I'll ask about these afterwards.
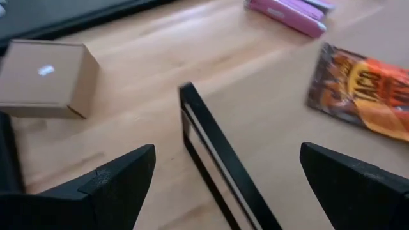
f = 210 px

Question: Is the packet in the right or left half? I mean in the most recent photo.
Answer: right

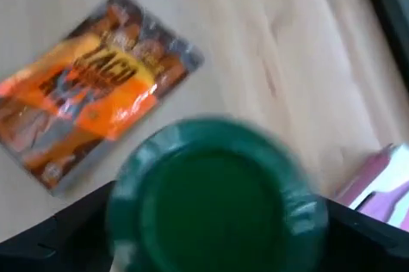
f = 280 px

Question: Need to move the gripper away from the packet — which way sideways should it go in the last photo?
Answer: right

